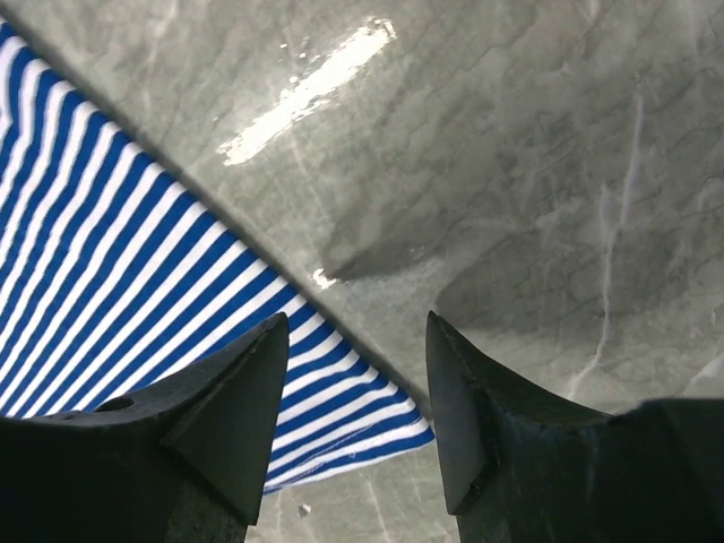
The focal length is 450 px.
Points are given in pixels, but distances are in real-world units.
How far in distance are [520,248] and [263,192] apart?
85mm

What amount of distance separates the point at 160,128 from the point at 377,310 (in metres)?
0.097

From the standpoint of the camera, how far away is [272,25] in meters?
0.120

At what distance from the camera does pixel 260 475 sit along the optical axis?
4.41 inches

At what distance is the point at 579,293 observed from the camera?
13.1 cm

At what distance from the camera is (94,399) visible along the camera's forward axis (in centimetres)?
26.2

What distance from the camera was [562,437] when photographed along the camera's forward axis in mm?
43

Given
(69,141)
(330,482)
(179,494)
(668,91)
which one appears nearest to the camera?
(179,494)

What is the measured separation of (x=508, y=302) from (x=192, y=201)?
0.115m

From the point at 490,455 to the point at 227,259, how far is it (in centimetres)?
12.9

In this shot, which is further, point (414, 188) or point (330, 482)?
point (330, 482)

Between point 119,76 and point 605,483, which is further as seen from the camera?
point 119,76

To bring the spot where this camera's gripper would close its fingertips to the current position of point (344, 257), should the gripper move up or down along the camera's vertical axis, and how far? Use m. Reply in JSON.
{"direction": "up", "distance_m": 0.023}

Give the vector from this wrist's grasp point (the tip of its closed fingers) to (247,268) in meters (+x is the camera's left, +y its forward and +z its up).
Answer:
(0.042, 0.018, 0.019)

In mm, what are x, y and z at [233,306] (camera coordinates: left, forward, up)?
(56, 181, -15)

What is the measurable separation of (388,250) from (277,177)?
0.141 feet

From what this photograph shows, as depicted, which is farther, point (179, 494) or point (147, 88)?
point (147, 88)

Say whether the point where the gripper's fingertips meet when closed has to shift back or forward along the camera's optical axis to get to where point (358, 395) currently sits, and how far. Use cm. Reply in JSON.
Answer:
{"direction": "forward", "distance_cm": 3.3}

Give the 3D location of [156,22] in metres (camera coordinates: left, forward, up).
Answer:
(0.064, 0.130, 0.073)

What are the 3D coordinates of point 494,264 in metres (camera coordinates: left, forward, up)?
(-0.037, 0.135, 0.002)

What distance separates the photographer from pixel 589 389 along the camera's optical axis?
0.146 m

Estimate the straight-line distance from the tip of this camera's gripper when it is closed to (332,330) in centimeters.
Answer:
2.4

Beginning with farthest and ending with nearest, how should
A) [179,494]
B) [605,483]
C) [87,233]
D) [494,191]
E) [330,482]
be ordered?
1. [330,482]
2. [87,233]
3. [494,191]
4. [179,494]
5. [605,483]

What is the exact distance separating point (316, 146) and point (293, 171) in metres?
0.012

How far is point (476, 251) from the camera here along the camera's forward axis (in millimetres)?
135

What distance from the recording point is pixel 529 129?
113mm

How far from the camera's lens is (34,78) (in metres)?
0.153
